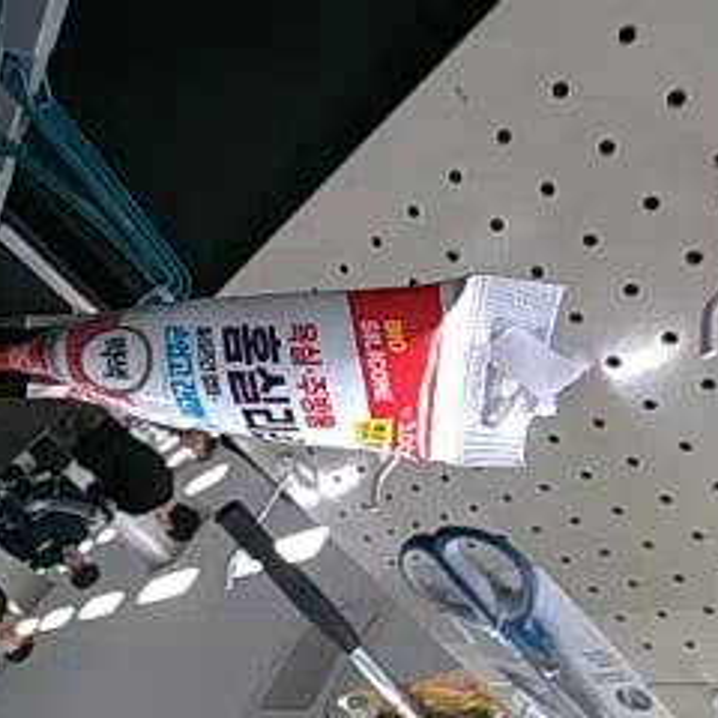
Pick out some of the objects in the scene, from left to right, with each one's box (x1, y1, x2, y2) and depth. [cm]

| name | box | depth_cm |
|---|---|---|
| metal pegboard hook | [224, 452, 320, 592] | 49.5 |
| blue scissors | [398, 527, 601, 718] | 31.6 |

